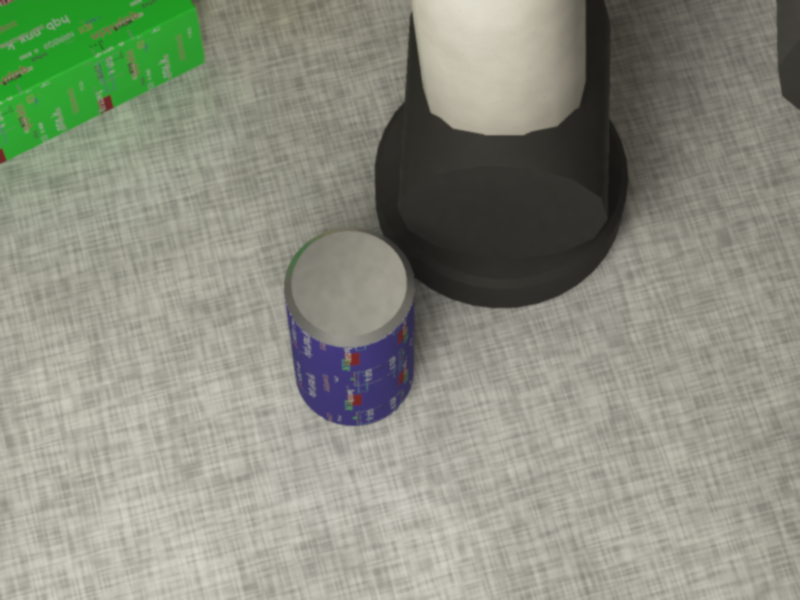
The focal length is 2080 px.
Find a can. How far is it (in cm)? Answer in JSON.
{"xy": [351, 325], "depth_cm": 103.7}
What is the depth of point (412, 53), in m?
1.112
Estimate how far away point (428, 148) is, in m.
1.064
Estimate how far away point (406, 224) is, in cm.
110.6
